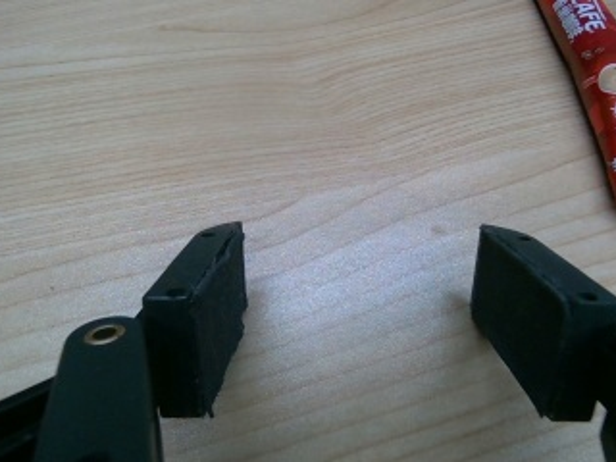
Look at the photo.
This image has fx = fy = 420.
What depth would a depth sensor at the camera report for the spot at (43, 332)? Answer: 10.7 centimeters
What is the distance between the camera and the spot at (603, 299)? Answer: 5.9 centimeters
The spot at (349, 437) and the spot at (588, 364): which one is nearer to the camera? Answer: The spot at (588, 364)
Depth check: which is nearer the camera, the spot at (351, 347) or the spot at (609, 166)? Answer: The spot at (351, 347)
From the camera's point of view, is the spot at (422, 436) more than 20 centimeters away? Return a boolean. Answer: False
